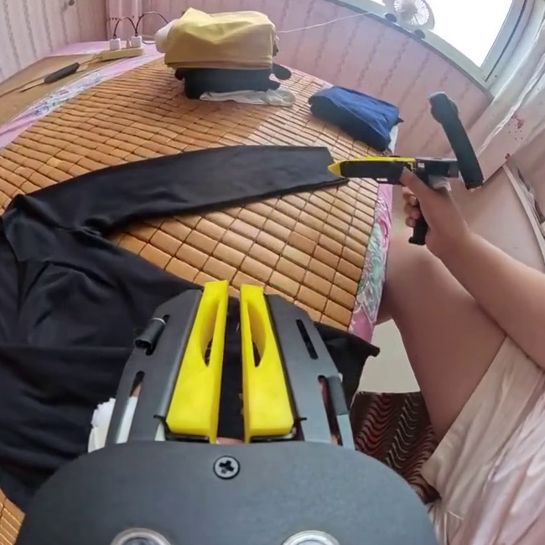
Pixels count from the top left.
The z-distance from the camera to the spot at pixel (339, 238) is 34.5 cm.
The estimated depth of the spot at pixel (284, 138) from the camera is 42.9 cm.
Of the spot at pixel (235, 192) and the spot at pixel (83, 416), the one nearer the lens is the spot at pixel (83, 416).
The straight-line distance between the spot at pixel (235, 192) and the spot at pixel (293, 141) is 20.8 cm.
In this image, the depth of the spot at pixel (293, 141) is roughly 43.2 cm.
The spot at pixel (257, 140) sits 40.5 cm from the camera.
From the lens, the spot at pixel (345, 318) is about 29.0 cm away.
